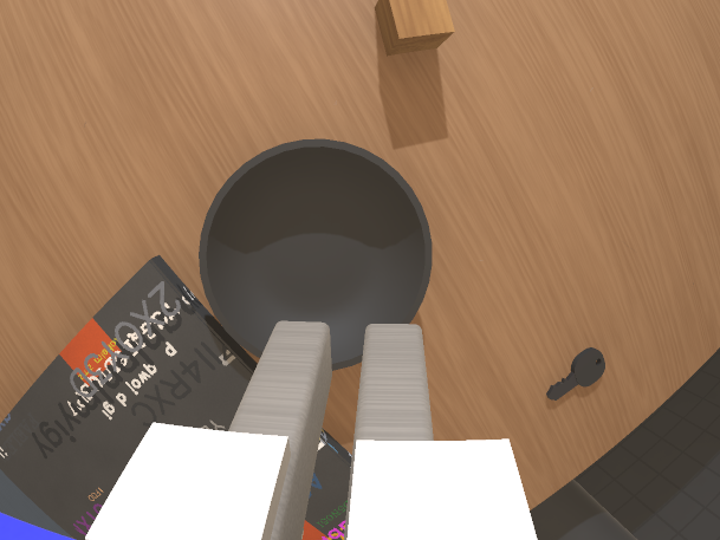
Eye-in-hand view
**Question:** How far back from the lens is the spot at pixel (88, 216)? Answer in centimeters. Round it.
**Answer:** 18 cm

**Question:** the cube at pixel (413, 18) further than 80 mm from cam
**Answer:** Yes

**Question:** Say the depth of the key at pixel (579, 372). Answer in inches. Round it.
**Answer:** 9 in

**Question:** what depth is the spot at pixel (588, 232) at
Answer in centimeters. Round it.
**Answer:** 22 cm

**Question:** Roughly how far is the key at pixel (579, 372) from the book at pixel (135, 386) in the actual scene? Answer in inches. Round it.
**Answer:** 9 in

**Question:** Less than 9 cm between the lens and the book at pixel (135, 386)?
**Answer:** No

